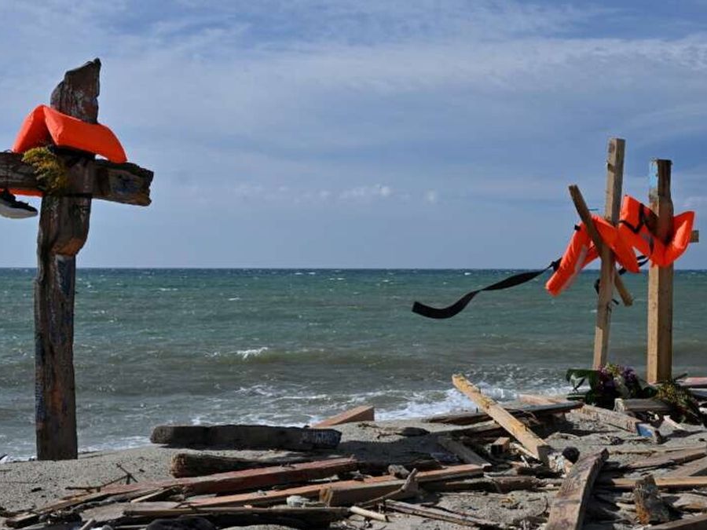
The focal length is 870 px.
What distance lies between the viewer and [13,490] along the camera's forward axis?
6.63 m

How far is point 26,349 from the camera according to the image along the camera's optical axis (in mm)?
23267

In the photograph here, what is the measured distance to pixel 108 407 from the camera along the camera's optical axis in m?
14.4

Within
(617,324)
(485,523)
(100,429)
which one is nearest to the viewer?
(485,523)

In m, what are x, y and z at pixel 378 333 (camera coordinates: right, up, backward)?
(0.83, -2.30, -29.45)

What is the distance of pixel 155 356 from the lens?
21.9 meters

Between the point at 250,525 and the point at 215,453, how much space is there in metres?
2.21

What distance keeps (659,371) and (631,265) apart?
136 centimetres

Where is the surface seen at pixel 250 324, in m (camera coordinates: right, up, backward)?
(-3.98, -2.30, -33.57)

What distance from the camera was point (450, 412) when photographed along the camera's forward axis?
12787mm

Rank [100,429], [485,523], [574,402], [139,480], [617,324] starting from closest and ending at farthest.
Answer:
[485,523], [139,480], [574,402], [100,429], [617,324]

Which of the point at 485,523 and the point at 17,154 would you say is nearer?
the point at 485,523

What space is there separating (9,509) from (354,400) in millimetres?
9194

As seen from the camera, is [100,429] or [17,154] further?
[100,429]

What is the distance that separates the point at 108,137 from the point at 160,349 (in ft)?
54.9

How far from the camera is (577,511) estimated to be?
5470mm

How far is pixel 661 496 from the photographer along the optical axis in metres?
5.93

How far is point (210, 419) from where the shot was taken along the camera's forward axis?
13236 mm

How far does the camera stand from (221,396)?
15709 mm

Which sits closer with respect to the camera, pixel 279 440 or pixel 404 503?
pixel 404 503

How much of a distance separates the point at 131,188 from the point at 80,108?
0.81 meters

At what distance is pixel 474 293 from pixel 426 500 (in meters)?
3.72

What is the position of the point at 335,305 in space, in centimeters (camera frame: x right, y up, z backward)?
(-97, -211, -4602)
